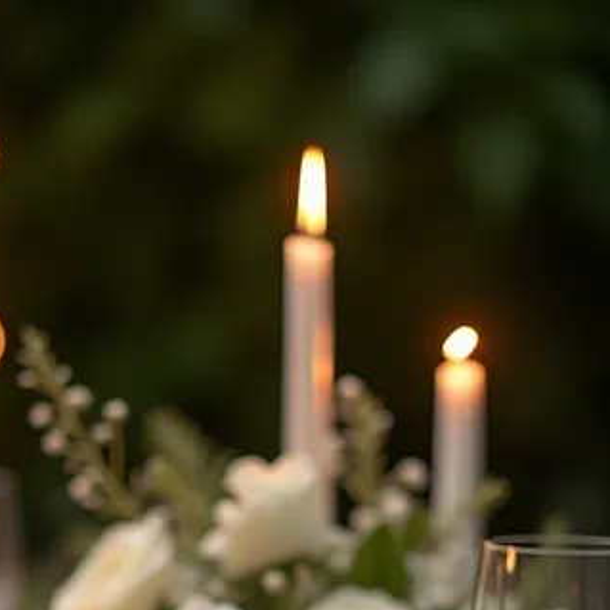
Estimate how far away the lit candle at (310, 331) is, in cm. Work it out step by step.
Opposite edges: (324, 155), (324, 496)
True size ≈ 15.1 cm
Size in the image = 496 - 155 = 341 px
Focal length ≈ 3620 px
Depth = focal length × true size / size in the image = 3620 × 15.1 / 341 = 160.3 cm
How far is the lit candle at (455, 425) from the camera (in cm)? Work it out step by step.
Opposite edges: (470, 326), (465, 538)
True size ≈ 10.4 cm
Size in the image = √((470 - 465)² + (538 - 326)²) = 212 px
Depth = focal length × true size / size in the image = 3620 × 10.4 / 212 = 177.6 cm
